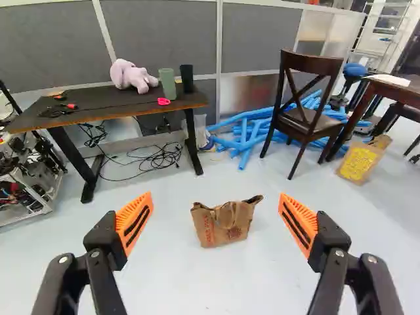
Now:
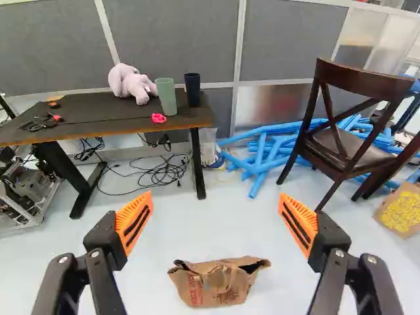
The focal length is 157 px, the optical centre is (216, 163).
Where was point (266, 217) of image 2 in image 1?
[255, 182]
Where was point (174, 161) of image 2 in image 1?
[168, 148]
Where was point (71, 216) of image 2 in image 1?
[82, 200]
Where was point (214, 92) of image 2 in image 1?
[201, 83]
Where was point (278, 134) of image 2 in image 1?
[256, 118]
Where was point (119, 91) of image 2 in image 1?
[120, 83]
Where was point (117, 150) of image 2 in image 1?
[114, 143]
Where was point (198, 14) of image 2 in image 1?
[184, 16]
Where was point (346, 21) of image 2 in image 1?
[301, 21]
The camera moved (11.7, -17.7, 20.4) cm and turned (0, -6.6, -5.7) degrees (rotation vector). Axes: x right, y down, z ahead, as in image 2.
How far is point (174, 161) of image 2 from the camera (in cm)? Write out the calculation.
Match in image 1: (168, 148)
Lens distortion: small
Without the rotation = (168, 148) rotated by (0, 6.6, 5.7) degrees = (189, 145)
Parallax in y = 145 − 161 = -16 px
Pixels from centre = 145 − 163 = -18 px
Depth = (focal length × move down − pixels from centre × move ahead) / parallax = (157 × (-17.7) − (-18) × 20.4) / (-16) = (-2778.9 − (-367.2)) / (-16) = -2411.7 / (-16) = 150.7 cm
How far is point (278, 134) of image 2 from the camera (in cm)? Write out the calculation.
Match in image 1: (256, 118)
Lens distortion: small
Without the rotation = (256, 118) rotated by (0, 6.6, 5.7) degrees = (280, 122)
Parallax in y = 122 − 134 = -12 px
Pixels from centre = 122 − 163 = -41 px
Depth = (focal length × move down − pixels from centre × move ahead) / parallax = (157 × (-17.7) − (-41) × 20.4) / (-12) = (-2778.9 − (-836.4)) / (-12) = -1942.5 / (-12) = 161.9 cm
